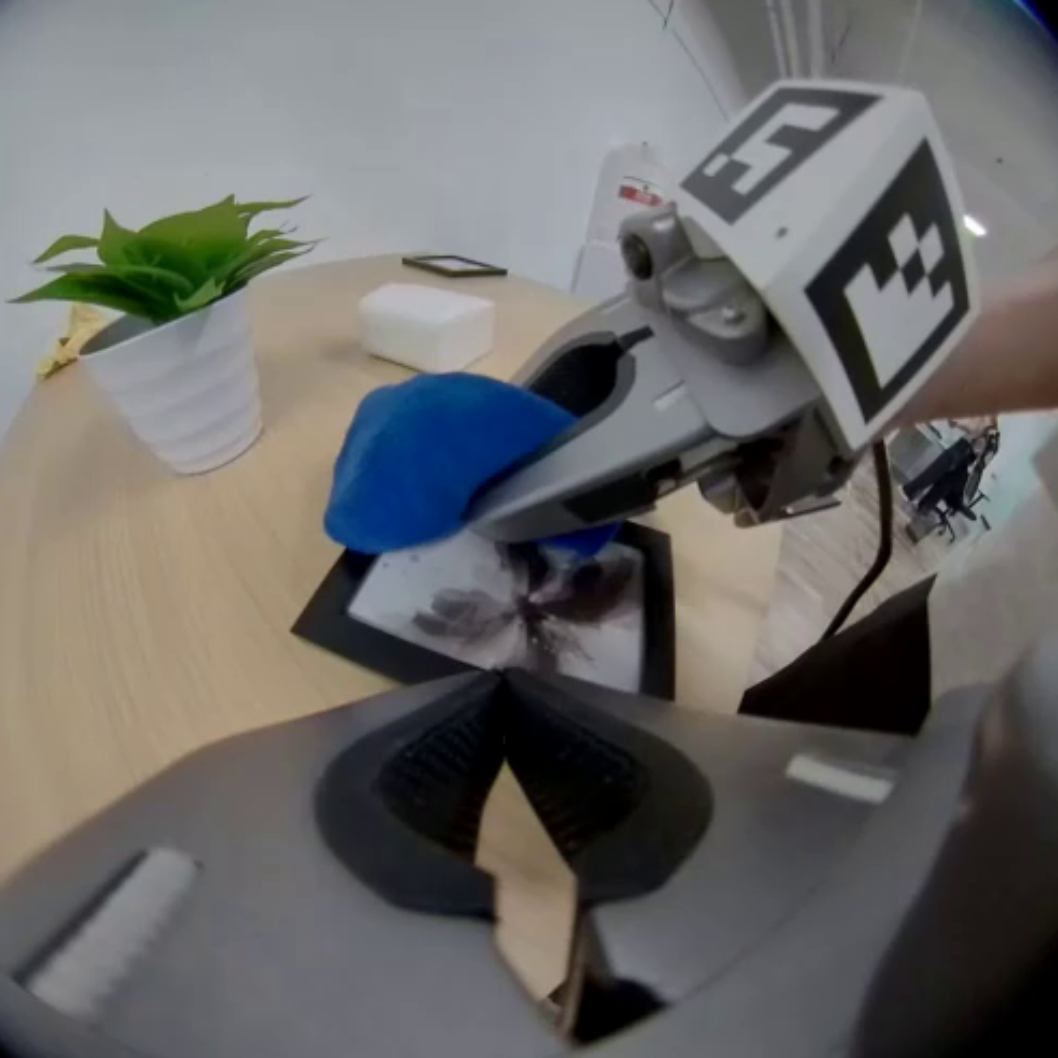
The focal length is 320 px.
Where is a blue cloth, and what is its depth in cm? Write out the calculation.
Position in the image: (426, 437)
Edges: (334, 536), (498, 381)
Apparent size = sqrt((498 - 334)**2 + (536 - 381)**2) = 226 px
True size ~ 8.7 cm
Depth = focal length * true size / apparent size = 320 * 8.7 / 226 = 12.3 cm
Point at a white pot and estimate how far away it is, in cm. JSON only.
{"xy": [201, 411], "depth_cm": 14.1}
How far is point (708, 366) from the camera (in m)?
0.077
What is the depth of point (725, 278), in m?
0.066
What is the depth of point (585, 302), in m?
0.557
